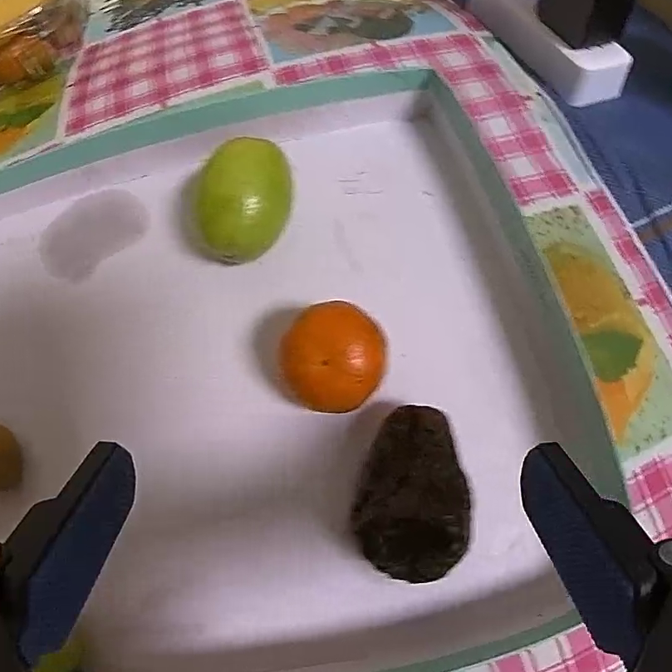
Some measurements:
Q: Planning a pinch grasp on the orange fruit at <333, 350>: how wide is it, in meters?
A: 0.033 m
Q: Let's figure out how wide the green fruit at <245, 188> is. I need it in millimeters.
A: 36 mm
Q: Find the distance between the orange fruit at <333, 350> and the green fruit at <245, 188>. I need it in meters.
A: 0.069 m
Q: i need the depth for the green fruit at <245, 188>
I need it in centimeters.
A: 18.0 cm
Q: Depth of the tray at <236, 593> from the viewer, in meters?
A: 0.150 m
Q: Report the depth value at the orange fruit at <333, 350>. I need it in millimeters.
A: 155 mm
